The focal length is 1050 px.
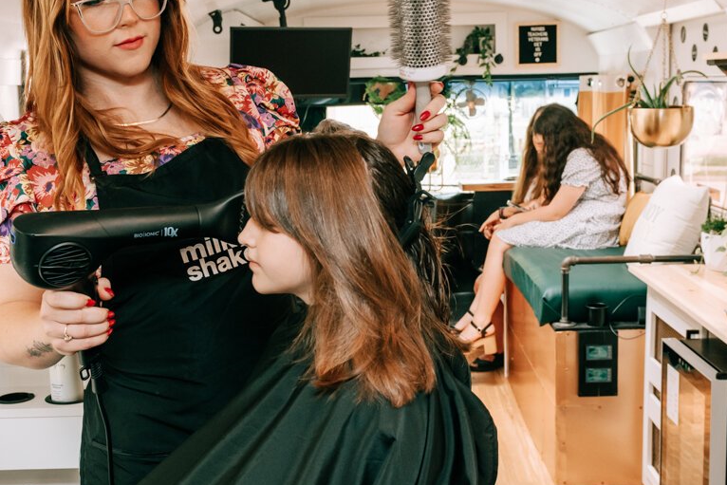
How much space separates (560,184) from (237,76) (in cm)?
379

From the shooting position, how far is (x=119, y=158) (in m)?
1.80

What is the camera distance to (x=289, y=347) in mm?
1678

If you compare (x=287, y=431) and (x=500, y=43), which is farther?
(x=500, y=43)

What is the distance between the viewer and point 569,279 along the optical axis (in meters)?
4.31

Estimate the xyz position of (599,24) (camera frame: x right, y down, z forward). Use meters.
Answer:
(1.61, -1.49, 7.19)

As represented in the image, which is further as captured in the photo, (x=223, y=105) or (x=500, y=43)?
(x=500, y=43)

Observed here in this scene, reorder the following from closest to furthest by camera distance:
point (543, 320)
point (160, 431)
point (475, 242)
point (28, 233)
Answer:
point (28, 233) < point (160, 431) < point (543, 320) < point (475, 242)

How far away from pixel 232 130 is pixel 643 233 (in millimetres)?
3211

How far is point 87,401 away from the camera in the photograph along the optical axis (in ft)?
6.24

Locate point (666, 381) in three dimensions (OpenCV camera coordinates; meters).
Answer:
(0.95, 0.43, 3.31)

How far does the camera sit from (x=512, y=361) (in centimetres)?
573

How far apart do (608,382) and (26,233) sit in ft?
10.0

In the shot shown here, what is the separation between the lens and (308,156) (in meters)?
1.52

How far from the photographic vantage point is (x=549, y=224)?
5537 mm

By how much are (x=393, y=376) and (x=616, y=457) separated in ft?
9.86

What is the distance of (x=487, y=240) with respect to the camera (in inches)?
294

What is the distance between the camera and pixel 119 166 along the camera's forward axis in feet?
5.90

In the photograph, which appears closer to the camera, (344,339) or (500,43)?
(344,339)

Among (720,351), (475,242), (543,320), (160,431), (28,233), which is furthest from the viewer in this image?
(475,242)

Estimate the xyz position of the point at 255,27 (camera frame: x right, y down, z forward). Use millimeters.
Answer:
(-563, -1120, 5477)

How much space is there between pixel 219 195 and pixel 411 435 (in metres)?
0.57

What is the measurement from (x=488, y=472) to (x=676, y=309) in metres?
2.18
